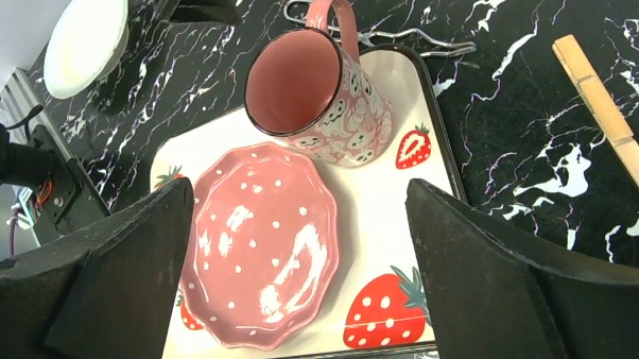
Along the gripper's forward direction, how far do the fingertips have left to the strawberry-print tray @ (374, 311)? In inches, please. 1.1 inches.
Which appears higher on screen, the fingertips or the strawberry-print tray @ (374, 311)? The fingertips.
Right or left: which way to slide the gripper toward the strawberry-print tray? Right.
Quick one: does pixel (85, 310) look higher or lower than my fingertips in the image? Lower.
